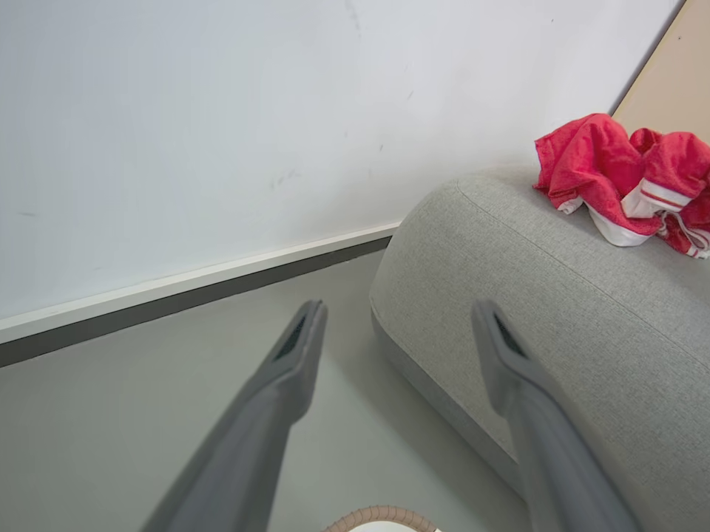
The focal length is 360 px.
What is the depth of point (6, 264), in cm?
34.8
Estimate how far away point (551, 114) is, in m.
1.05
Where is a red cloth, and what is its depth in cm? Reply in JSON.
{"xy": [680, 179], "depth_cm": 34.4}
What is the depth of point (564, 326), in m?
0.36
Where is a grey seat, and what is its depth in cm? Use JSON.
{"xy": [683, 344], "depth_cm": 32.0}
